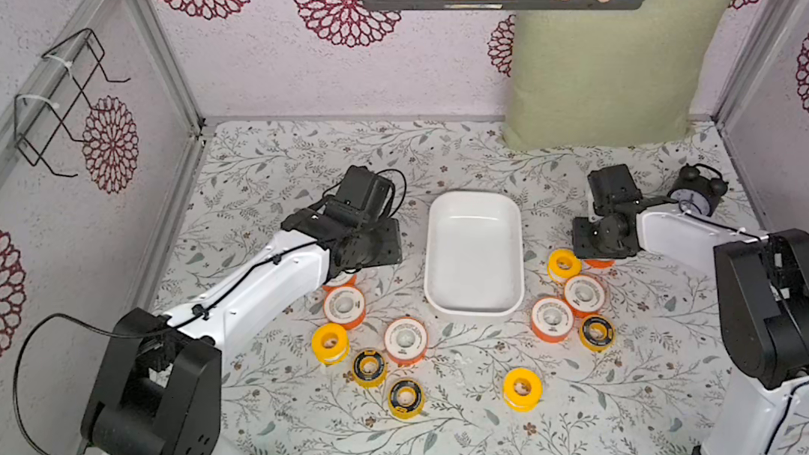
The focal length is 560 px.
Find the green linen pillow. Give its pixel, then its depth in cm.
(578, 76), 103.2 cm
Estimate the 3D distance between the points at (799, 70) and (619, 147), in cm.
35.2
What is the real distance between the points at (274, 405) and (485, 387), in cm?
32.6
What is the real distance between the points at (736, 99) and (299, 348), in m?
1.032
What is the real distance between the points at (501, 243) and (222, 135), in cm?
65.5
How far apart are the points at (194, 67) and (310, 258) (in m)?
0.757
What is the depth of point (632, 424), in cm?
83.4
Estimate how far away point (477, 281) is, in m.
0.973
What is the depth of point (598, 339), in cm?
90.7
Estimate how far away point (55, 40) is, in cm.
82.7
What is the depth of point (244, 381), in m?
0.876
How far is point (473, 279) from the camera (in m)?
0.980
